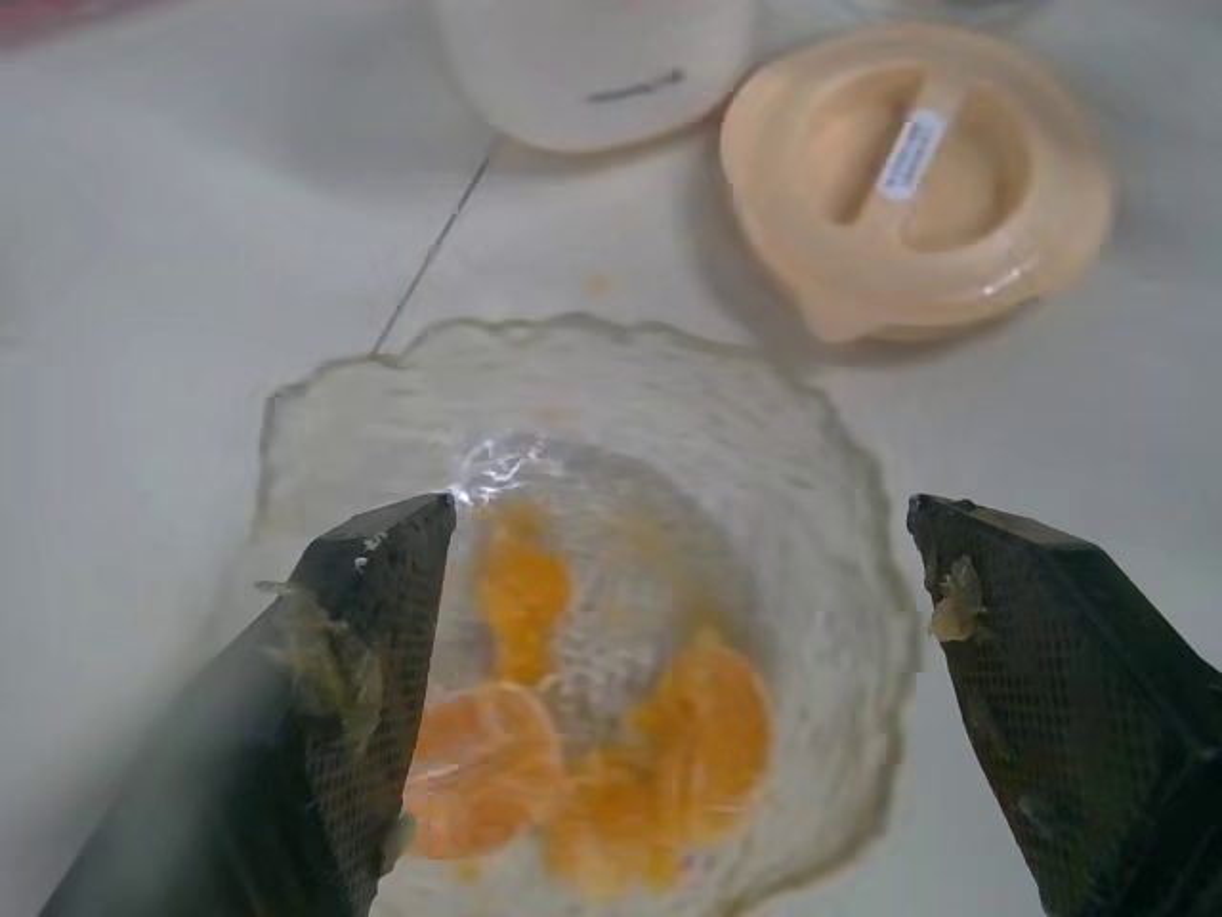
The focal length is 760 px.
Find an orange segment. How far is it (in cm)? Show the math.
Location: (485, 774)
Opposite edges: (484, 686), (484, 854)
Size in pixels = 854 - 686 = 168 px
Real size ~ 4.6 cm
Distance from the camera = focal length * real size / size in pixels = 760 * 4.6 / 168 = 20.8 cm
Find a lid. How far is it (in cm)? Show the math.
Location: (919, 176)
Opposite edges: (747, 234), (1084, 122)
Size in pixels = sqrt((1084 - 747)**2 + (234 - 122)**2) = 355 px
Real size ~ 13.0 cm
Distance from the camera = focal length * real size / size in pixels = 760 * 13.0 / 355 = 27.8 cm
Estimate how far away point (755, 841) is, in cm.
22.5
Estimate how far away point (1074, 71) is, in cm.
29.0
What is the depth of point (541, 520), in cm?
25.4
